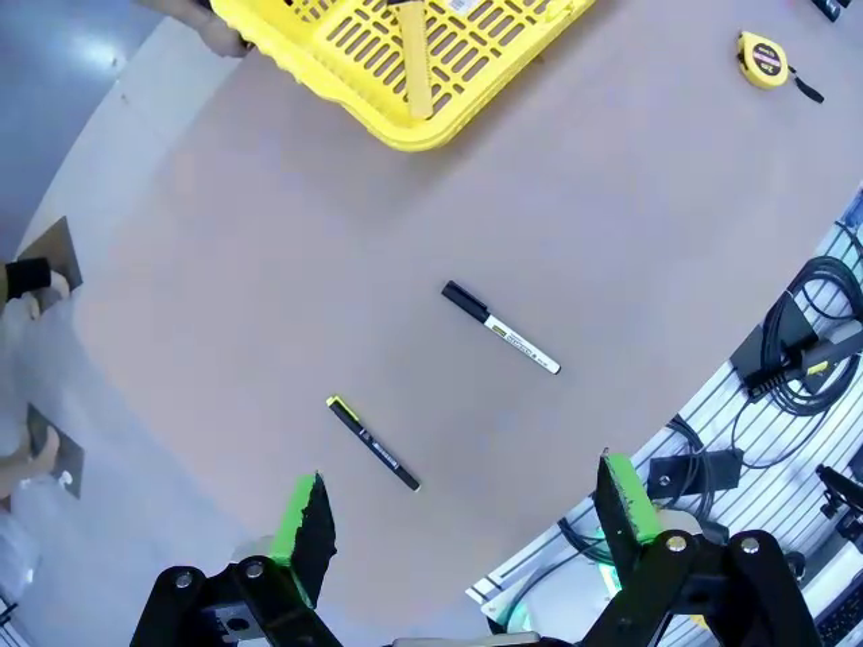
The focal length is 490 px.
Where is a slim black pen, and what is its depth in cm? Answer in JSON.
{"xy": [375, 444], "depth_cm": 50.2}
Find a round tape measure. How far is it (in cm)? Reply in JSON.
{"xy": [765, 59], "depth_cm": 37.7}
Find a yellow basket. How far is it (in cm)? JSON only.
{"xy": [473, 54], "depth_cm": 42.2}
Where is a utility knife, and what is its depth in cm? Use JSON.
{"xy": [414, 68], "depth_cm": 41.7}
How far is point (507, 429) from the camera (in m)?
0.491
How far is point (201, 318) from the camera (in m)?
0.497
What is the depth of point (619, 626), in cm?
7.5
